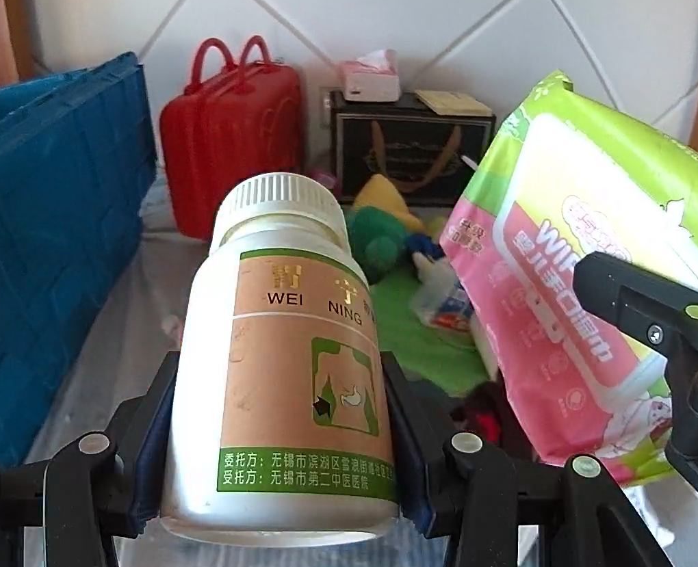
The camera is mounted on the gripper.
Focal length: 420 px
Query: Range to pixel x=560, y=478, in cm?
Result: 7.1cm
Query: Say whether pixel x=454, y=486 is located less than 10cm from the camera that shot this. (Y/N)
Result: Y
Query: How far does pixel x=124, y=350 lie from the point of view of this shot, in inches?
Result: 17.5in
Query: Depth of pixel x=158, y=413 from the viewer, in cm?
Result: 7.8cm
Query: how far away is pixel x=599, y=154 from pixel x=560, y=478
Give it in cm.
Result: 9.6cm
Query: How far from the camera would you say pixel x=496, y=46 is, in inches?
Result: 25.9in
